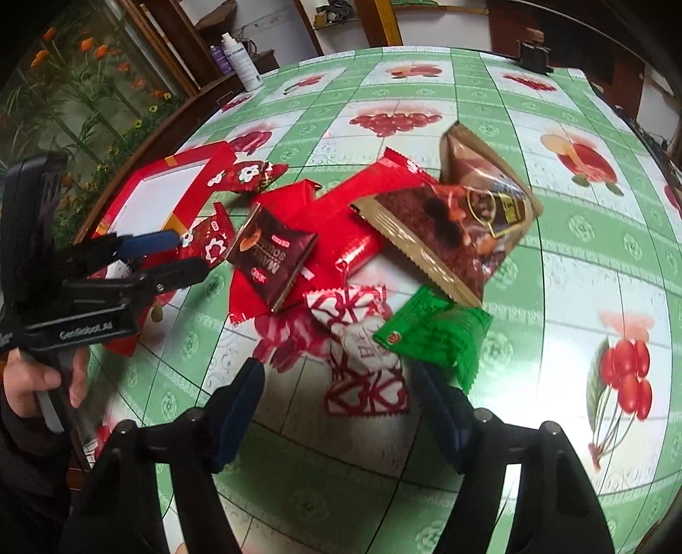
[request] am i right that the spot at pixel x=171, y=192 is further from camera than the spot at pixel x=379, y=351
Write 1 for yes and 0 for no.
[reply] 1
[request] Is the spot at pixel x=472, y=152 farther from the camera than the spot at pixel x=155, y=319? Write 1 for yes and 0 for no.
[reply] 0
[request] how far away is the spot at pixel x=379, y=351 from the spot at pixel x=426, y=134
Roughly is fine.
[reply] A string stretched from the spot at pixel x=426, y=134 to the spot at pixel x=379, y=351 would measure 20 centimeters.
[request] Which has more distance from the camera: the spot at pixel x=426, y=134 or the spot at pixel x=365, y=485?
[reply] Between the spot at pixel x=365, y=485 and the spot at pixel x=426, y=134, the one lying at greater depth is the spot at pixel x=426, y=134.
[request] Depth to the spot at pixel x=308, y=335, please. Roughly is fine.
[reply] From the lens, the spot at pixel x=308, y=335 is about 15 centimeters away.
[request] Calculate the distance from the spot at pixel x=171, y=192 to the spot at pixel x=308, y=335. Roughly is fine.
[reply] Straight-line distance, the spot at pixel x=171, y=192 to the spot at pixel x=308, y=335: 30 centimeters.
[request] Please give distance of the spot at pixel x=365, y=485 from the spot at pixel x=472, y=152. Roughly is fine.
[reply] The spot at pixel x=472, y=152 lies at a distance from the spot at pixel x=365, y=485 of about 18 centimeters.
